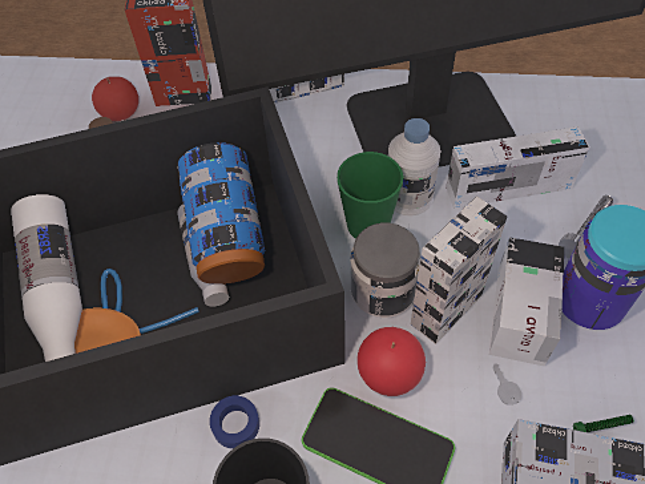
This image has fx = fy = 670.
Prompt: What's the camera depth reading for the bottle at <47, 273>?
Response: About 72.9cm.

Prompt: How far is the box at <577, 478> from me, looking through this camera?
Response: About 63.4cm.

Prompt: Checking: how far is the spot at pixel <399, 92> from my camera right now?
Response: About 102.2cm.

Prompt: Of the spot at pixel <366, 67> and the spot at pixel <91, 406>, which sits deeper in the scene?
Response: The spot at pixel <366, 67>.

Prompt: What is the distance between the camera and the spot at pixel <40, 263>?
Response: About 73.3cm.

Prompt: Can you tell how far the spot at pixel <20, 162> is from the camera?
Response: About 77.3cm.

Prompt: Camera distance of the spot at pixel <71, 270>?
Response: About 75.1cm.

